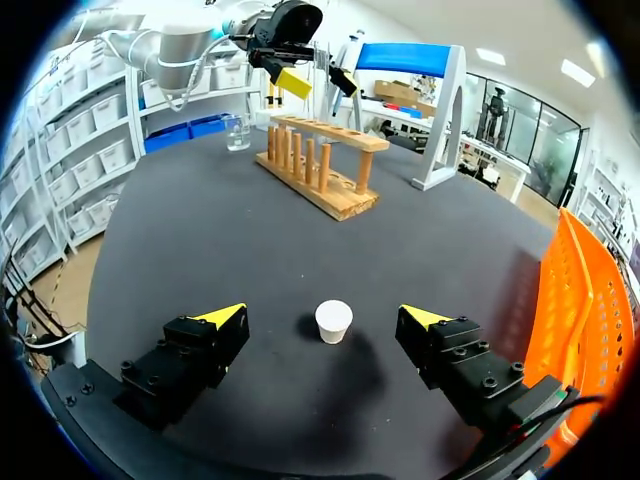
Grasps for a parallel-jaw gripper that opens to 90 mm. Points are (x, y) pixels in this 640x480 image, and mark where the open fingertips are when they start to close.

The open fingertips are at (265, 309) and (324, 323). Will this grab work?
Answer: No

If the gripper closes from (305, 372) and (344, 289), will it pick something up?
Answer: Yes

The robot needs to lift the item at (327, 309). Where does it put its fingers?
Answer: [[299, 322], [362, 333]]

